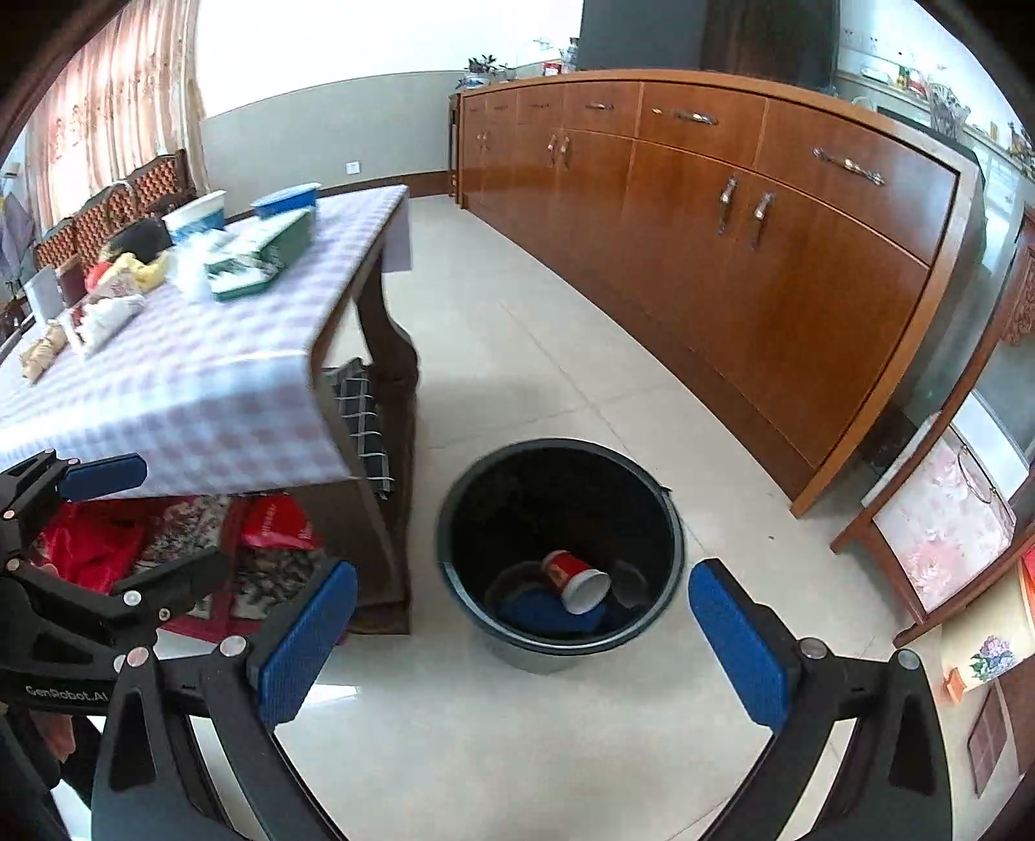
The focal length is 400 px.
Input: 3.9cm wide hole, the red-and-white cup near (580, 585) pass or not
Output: no
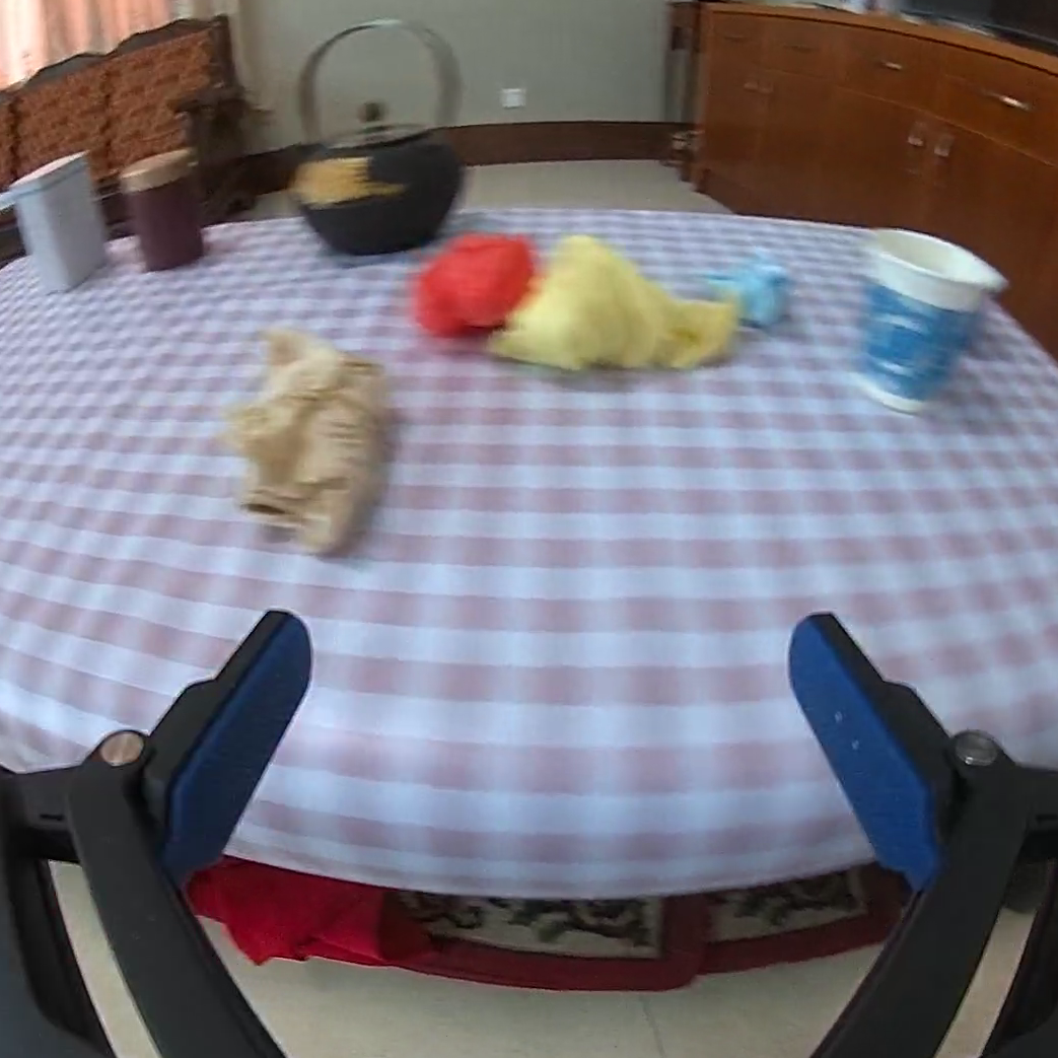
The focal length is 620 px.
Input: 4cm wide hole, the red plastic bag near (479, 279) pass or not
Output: no
